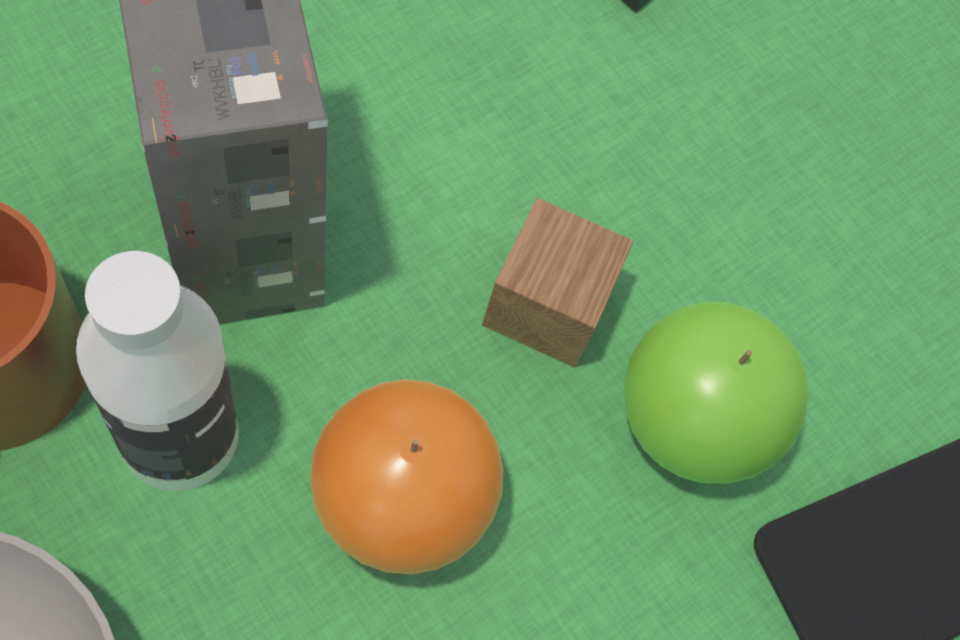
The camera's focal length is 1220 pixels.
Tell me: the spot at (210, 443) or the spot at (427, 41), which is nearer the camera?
spot at (210, 443)
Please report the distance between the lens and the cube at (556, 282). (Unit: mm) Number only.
533
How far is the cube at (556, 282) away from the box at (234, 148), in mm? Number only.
166
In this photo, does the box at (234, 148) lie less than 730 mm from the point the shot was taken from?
Yes
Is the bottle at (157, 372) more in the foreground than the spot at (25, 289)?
Yes
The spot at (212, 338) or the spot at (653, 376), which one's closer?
spot at (212, 338)
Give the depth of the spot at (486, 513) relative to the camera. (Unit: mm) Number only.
484
